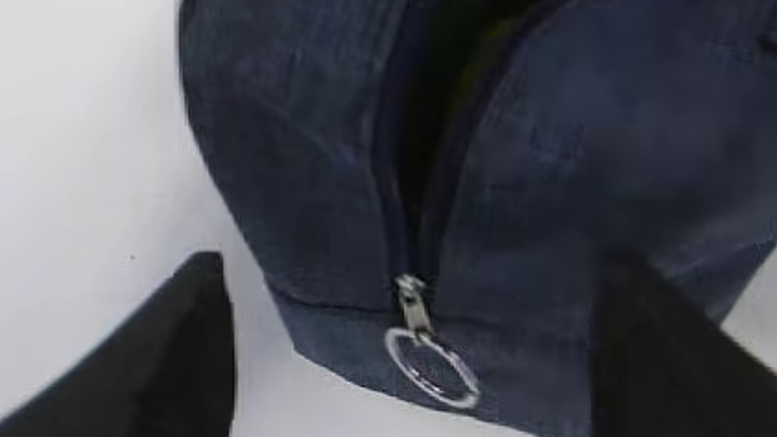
### For the TCP to reach the bag near 637,117, what translation is needed in the TCP frame? Measure in centimeters.
Right 4.7 cm, then up 0.0 cm, then forward 6.1 cm.

